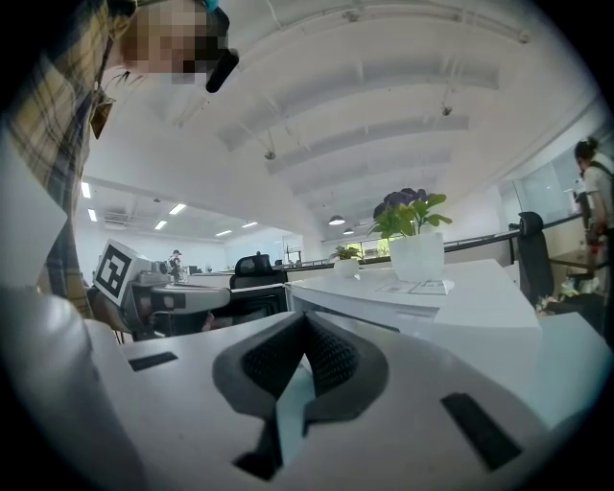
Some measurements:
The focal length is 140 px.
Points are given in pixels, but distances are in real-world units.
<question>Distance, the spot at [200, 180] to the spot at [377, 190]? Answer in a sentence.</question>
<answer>Measured point to point, the spot at [200, 180] and the spot at [377, 190] are 520 cm apart.</answer>
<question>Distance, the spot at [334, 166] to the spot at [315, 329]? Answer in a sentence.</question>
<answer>Measured point to point, the spot at [334, 166] and the spot at [315, 329] are 445 cm apart.</answer>
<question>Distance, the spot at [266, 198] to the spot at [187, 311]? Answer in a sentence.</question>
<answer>Measured point to point, the spot at [266, 198] and the spot at [187, 311] are 425 cm apart.</answer>
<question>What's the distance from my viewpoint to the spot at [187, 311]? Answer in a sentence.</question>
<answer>The range from the camera to the spot at [187, 311] is 14 cm.</answer>
